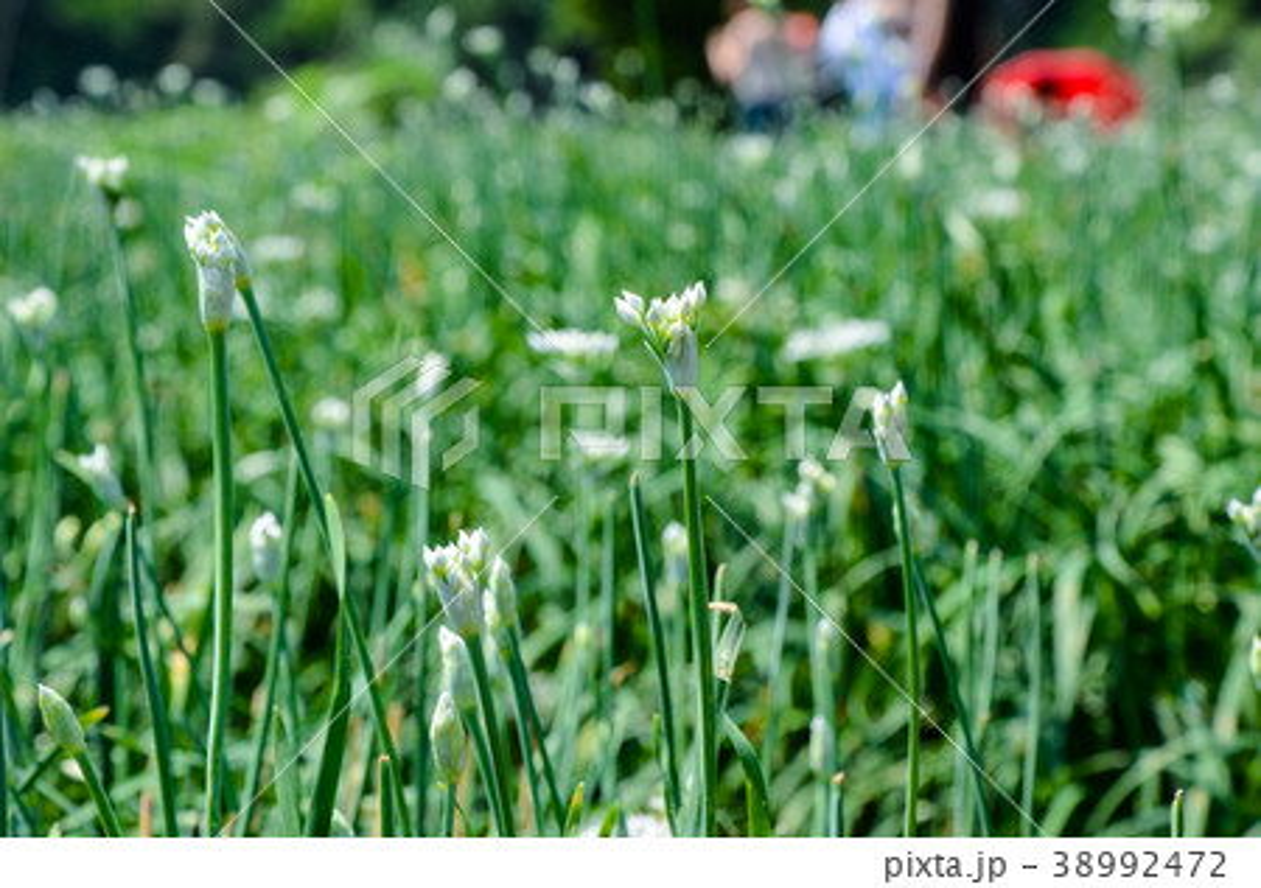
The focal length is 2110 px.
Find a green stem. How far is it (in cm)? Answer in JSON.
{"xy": [320, 516], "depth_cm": 57.3}
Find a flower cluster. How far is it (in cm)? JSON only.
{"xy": [217, 267], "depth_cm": 53.4}
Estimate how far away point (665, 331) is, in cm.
51.5
